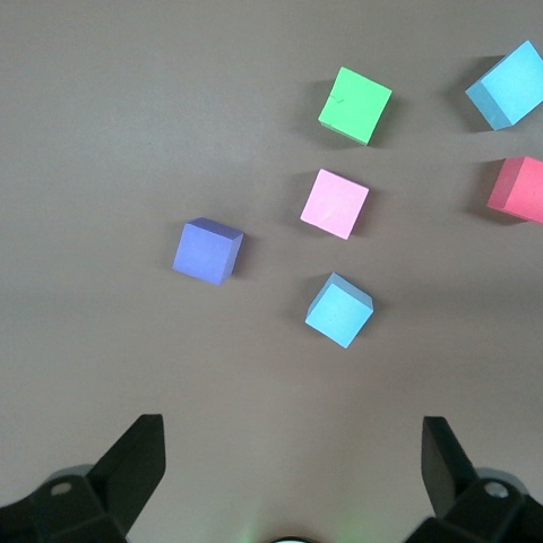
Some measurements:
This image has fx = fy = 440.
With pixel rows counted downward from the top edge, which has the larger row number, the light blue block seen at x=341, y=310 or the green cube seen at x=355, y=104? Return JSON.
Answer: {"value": "the light blue block"}
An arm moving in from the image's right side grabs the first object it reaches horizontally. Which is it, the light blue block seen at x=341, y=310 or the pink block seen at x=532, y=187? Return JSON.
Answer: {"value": "the pink block"}
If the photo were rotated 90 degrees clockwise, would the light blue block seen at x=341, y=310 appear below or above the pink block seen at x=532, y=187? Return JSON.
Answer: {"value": "above"}
